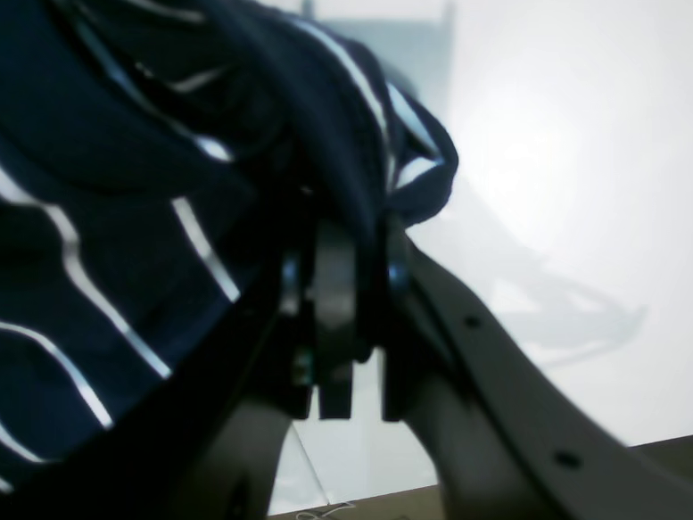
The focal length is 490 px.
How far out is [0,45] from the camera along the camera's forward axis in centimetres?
10.8

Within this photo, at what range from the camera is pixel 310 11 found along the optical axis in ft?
0.380

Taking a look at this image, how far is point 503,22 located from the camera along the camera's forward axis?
0.391 feet

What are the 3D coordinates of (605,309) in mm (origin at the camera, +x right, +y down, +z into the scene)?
(89, 17, 165)

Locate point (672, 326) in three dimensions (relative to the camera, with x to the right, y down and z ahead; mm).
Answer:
(117, 24, 171)

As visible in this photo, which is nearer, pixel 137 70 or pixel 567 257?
pixel 137 70

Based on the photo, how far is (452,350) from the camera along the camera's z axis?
0.247ft

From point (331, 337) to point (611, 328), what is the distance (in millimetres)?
124

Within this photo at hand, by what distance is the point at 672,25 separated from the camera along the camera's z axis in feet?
0.396

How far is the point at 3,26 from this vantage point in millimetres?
107

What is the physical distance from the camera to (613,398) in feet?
0.619

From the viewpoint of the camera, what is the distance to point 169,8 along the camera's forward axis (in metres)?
0.108

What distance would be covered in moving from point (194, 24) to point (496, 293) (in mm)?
115

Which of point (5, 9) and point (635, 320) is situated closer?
point (5, 9)

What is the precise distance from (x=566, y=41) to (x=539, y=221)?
4.9 centimetres

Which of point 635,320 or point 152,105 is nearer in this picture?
point 152,105

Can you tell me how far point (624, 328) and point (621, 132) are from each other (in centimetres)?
7.3
